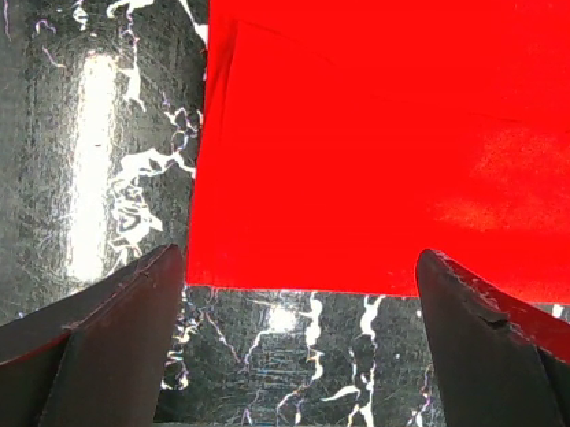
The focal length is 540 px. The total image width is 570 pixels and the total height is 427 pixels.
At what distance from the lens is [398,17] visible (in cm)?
26.2

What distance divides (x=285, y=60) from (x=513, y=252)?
0.172m

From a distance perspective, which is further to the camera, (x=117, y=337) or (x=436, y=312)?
(x=436, y=312)

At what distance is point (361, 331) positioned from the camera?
1.036 ft

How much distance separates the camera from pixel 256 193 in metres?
0.277

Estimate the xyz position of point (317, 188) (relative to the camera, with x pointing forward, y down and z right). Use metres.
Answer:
(0.280, -0.013, 0.017)

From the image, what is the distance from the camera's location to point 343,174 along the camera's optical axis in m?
0.280

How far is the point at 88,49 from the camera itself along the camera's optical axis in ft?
0.821

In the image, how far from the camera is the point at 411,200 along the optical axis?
29.0cm

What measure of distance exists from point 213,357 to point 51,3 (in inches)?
7.87

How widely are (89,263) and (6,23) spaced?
4.76 inches

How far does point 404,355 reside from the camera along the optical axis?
325 mm

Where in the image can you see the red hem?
[414, 270]

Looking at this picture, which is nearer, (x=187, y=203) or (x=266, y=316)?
(x=187, y=203)

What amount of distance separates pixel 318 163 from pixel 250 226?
0.049 m

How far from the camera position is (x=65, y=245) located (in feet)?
0.905

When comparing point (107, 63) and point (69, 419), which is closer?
point (69, 419)

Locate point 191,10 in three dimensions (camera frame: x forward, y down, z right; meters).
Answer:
(0.251, -0.097, -0.044)
